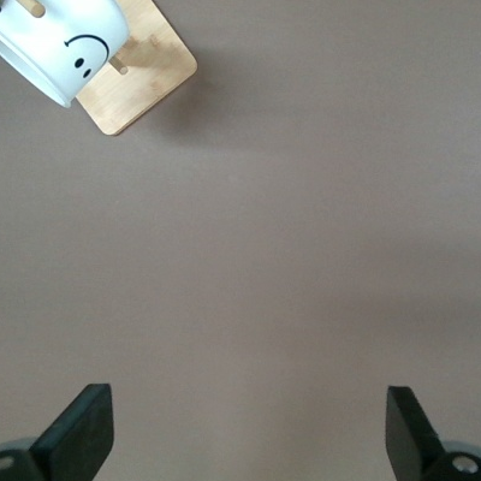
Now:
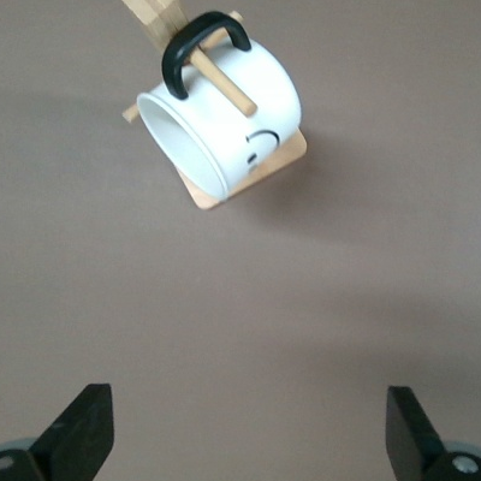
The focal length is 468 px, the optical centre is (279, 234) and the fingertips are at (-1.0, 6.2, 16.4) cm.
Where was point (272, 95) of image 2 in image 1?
[83, 0]
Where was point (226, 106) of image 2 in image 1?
[25, 11]
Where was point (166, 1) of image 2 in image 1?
out of view
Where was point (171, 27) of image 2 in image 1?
out of view
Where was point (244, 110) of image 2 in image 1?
[31, 10]
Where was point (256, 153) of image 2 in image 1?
[83, 58]
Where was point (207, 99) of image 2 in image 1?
[19, 10]
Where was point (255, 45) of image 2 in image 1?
out of view
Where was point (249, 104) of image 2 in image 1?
[34, 4]
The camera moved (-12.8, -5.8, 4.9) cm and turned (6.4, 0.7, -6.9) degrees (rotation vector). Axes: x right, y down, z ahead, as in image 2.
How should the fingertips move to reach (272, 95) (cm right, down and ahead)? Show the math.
Same point in image 1: (83, 0)
Lens distortion: small
Corrected for the turn = (83, 0) rotated by (-6.4, -0.7, 6.9) degrees = (111, 40)
Shift in x = 111 - 272 = -161 px
Pixels from centre = 111 - 279 = -168 px
Depth = (focal length * move right - pixels from centre * move ahead) / shift = (468 * (-12.8) - (-168) * 4.9) / (-161) = (-5990.4 - (-823.2)) / (-161) = -5167.2 / (-161) = 32.1 cm
Right of the camera = (x - centre x) * depth / focal length = (272 - 279) * 32.1 / 468 = -0.5 cm
Down from the camera = (y - centre y) * depth / focal length = (95 - 234) * 32.1 / 468 = -9.5 cm
From the fingertips = (right, down, depth) - fingertips = (-0.5, -9.5, 32.1) - (-1.0, 6.2, 16.4) = (0.5, -15.7, 15.7) cm
Between the fingers? no
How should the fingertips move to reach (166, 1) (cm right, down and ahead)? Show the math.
Same point in image 1: out of view, so can't triangulate
Estimated depth ~ 26.2 cm
Right of the camera ~ -6.4 cm
Down from the camera ~ -13.2 cm
From the fingertips = (right, down, depth) - fingertips = (-6.4, -13.2, 26.2) - (-1.0, 6.2, 16.4) = (-5.4, -19.4, 9.8) cm
Between the fingers? no
